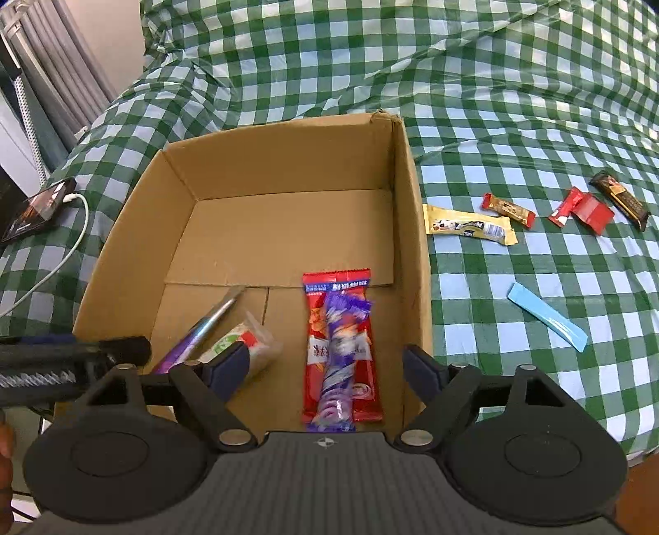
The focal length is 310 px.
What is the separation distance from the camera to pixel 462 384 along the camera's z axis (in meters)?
0.079

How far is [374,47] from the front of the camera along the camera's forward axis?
1.411 ft

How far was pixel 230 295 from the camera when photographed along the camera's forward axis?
303mm

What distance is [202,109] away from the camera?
1.524 feet

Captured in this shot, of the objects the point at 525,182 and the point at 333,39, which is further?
the point at 333,39

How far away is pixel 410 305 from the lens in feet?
0.661

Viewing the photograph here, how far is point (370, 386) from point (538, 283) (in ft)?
0.709

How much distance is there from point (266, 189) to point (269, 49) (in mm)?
330

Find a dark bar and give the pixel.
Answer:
[622,200]

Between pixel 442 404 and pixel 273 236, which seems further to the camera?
pixel 273 236

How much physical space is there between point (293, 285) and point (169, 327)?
0.472 feet

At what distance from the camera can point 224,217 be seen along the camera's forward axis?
36.4 centimetres

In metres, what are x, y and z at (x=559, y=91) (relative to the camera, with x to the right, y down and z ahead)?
(0.452, -0.357, 0.383)

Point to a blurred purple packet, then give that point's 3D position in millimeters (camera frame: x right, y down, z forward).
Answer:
[342,358], at (12, 61, 221)

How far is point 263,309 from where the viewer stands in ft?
0.967

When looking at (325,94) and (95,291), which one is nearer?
(95,291)

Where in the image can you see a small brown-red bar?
[509,210]

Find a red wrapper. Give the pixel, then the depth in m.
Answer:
(583, 212), 0.299 m

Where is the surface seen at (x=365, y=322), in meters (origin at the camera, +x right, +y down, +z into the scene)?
(0.032, 0.038, 0.250)

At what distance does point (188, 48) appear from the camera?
1.477 ft

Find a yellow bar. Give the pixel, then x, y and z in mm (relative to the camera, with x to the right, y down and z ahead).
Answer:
[470,224], at (155, -54, 303)

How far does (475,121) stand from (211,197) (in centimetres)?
43.1

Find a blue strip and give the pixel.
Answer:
(546, 317)
